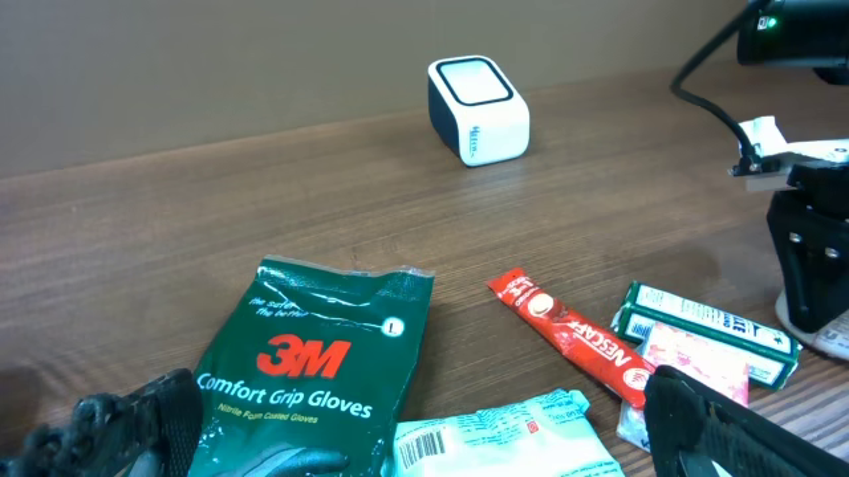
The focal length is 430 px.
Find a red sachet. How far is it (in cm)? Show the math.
Location: (588, 345)
Edges: (560, 352), (585, 318)
Size in pixels = sqrt((585 - 560)^2 + (352 - 318)^2) = 42 px
True size ≈ 2.8 cm
Distance from the camera = focal length * true size / size in pixels = 430 * 2.8 / 42 = 28.7 cm
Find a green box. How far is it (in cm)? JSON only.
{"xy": [653, 305], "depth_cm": 27.9}
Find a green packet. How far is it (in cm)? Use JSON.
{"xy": [305, 372], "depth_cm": 25.3}
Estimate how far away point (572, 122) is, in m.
0.58
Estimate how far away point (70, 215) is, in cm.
42.9
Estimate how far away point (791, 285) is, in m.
0.27
